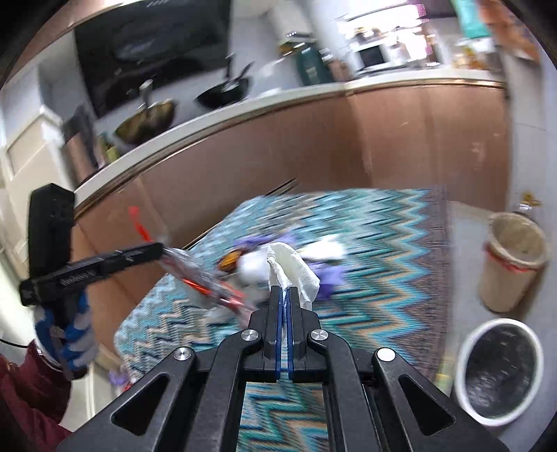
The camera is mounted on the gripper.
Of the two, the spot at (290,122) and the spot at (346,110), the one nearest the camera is the spot at (290,122).
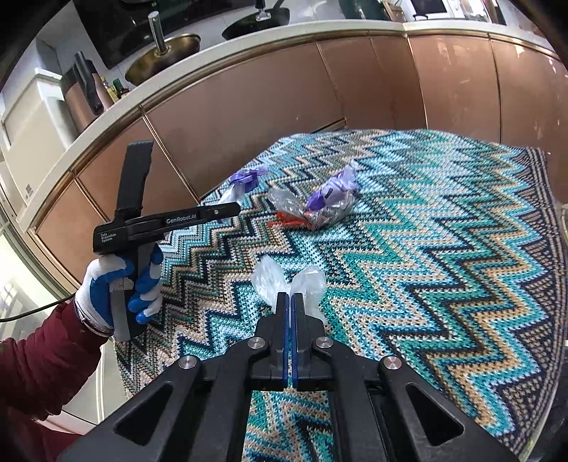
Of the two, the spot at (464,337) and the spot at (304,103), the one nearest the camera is the spot at (464,337).
